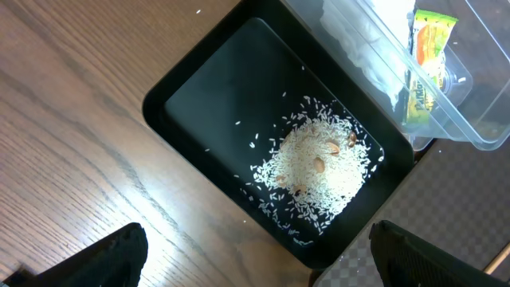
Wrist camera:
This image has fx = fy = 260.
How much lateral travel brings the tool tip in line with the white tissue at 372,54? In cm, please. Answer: Right by 12.8 centimetres.
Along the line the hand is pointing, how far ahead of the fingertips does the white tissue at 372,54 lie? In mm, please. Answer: 230 millimetres.
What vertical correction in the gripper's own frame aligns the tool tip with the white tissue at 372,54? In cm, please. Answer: Up by 3.6 centimetres.
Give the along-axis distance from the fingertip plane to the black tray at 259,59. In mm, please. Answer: 251 millimetres.
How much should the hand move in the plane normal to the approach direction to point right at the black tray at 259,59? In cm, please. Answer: Right by 0.3 centimetres; up by 2.7 centimetres.
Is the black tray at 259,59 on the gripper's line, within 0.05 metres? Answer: Yes.
